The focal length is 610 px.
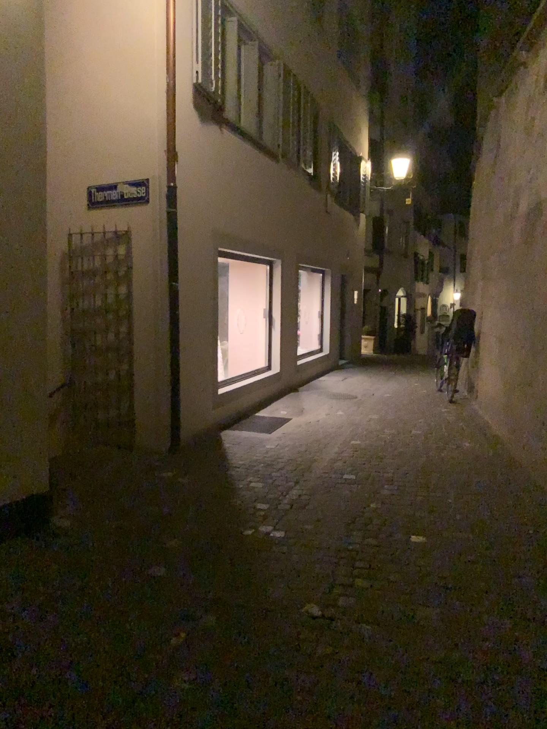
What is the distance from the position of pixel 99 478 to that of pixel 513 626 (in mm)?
3076

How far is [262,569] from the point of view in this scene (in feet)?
11.3

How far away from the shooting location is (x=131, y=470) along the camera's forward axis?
16.0 ft

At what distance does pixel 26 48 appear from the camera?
11.8 feet

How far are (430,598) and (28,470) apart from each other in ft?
8.37

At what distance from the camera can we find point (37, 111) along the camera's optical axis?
3686 millimetres

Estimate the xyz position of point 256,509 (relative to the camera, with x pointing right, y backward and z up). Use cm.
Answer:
(-11, -435, -110)

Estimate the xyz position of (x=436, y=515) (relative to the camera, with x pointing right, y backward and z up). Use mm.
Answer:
(1115, -4145, -1084)

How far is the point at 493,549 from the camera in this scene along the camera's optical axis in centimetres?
363

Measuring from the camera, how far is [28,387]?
12.6ft

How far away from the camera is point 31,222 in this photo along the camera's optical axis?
371 centimetres

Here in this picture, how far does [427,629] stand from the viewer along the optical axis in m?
2.81

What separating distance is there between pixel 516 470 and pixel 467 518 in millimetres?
1164

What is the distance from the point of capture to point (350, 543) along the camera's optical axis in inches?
148

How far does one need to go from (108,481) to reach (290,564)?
1766 mm

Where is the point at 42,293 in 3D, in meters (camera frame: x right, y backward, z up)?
(-1.50, -3.97, 0.41)
